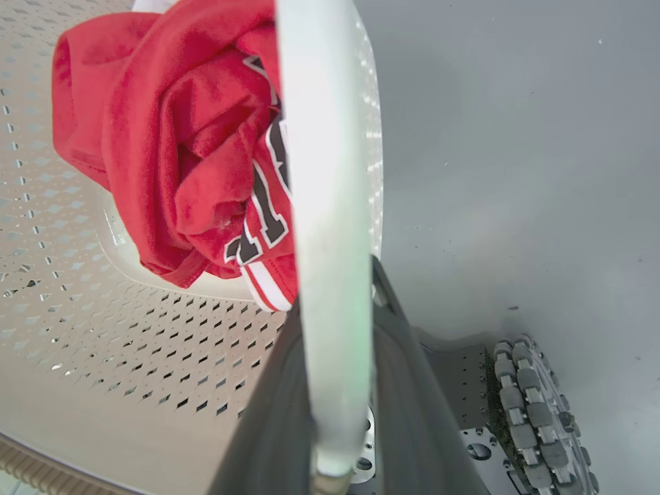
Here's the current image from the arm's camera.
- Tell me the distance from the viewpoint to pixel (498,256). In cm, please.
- 41.5 cm, roughly.
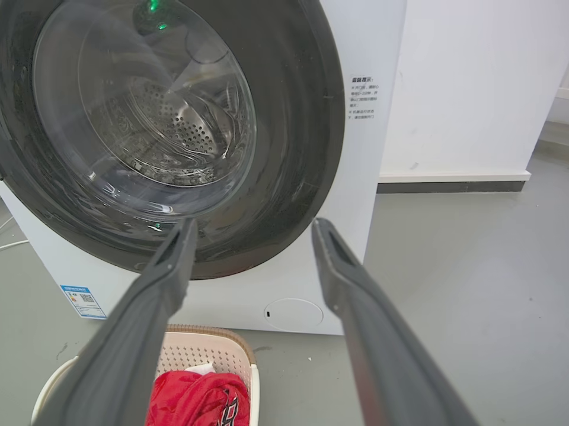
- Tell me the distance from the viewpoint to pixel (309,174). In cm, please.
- 34.8 cm, roughly.
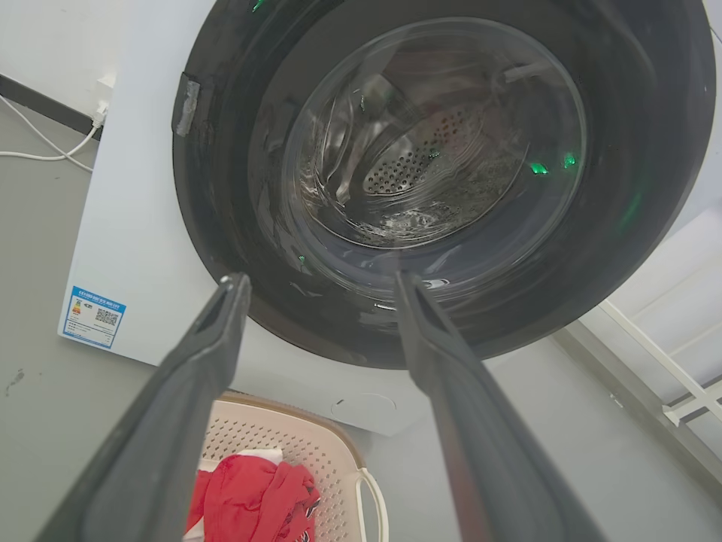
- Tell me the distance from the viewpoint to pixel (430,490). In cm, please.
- 74.2 cm, roughly.
